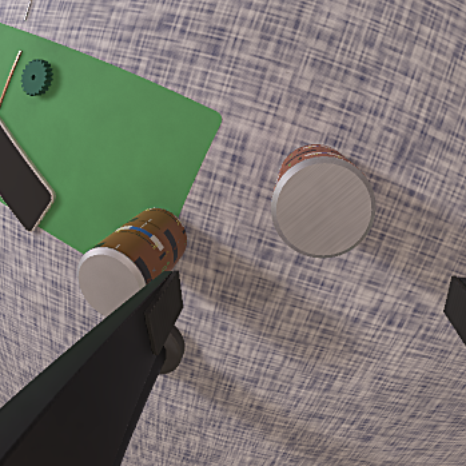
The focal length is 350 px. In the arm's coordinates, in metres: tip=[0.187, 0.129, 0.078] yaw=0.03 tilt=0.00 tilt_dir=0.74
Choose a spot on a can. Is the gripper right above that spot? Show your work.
Can: at (322, 202)
Where the gripper would land: (307, 211)
Offset right in the image ~ 0.009 m
Offset up in the image ~ 0.008 m
Image right, in the arm's axes = (cos(yaw), sin(yaw)) = (cos(0.03), sin(0.03)) = (1.000, 0.030)
Image up, in the arm's axes = (-sin(yaw), cos(yaw)) = (-0.030, 1.000)
Move = offset right * image right + offset up * image up = 0.009 * (1.000, 0.030) + 0.008 * (-0.030, 1.000) = (0.009, 0.008) m
Target = tip + move = (0.187, 0.129) + (0.009, 0.008) = (0.196, 0.137) m
Distance to move = sqrt(0.009**2 + 0.008**2) = 0.012 m
Lined up (within 0.02 m)? 0.012 < 0.02, so yes
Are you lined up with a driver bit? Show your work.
Driver bit: at (8, 80)
Where the gripper would land: (307, 211)
Offset right in the image ~ -0.356 m
Offset up in the image ~ 0.137 m
Image right, in the arm's axes = (cos(yaw), sin(yaw)) = (cos(0.03), sin(0.03)) = (1.000, 0.030)
Image up, in the arm's axes = (-sin(yaw), cos(yaw)) = (-0.030, 1.000)
Move = offset right * image right + offset up * image up = -0.356 * (1.000, 0.030) + 0.137 * (-0.030, 1.000) = (-0.360, 0.126) m
Target = tip + move = (0.187, 0.129) + (-0.360, 0.126) = (-0.173, 0.255) m
Distance to move = sqrt((-0.360)**2 + 0.126**2) = 0.381 m
Lined up (within 0.02 m)? 0.381 >= 0.02, so no
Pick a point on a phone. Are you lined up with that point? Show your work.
Phone: at (12, 172)
Where the gripper would land: (307, 211)
Offset right in the image ~ -0.356 m
Offset up in the image ~ 0.022 m
Image right, in the arm's axes = (cos(yaw), sin(yaw)) = (cos(0.03), sin(0.03)) = (1.000, 0.030)
Image up, in the arm's axes = (-sin(yaw), cos(yaw)) = (-0.030, 1.000)
Move = offset right * image right + offset up * image up = -0.356 * (1.000, 0.030) + 0.022 * (-0.030, 1.000) = (-0.357, 0.011) m
Target = tip + move = (0.187, 0.129) + (-0.357, 0.011) = (-0.170, 0.140) m
Distance to move = sqrt((-0.357)**2 + 0.011**2) = 0.357 m
Lined up (within 0.02 m)? 0.357 >= 0.02, so no
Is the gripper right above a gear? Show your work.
Gear: at (36, 78)
Where the gripper would land: (307, 211)
Offset right in the image ~ -0.297 m
Offset up in the image ~ 0.129 m
Image right, in the arm's axes = (cos(yaw), sin(yaw)) = (cos(0.03), sin(0.03)) = (1.000, 0.030)
Image up, in the arm's axes = (-sin(yaw), cos(yaw)) = (-0.030, 1.000)
Move = offset right * image right + offset up * image up = -0.297 * (1.000, 0.030) + 0.129 * (-0.030, 1.000) = (-0.301, 0.120) m
Target = tip + move = (0.187, 0.129) + (-0.301, 0.120) = (-0.114, 0.249) m
Distance to move = sqrt((-0.301)**2 + 0.120**2) = 0.324 m
Lined up (within 0.02 m)? 0.324 >= 0.02, so no
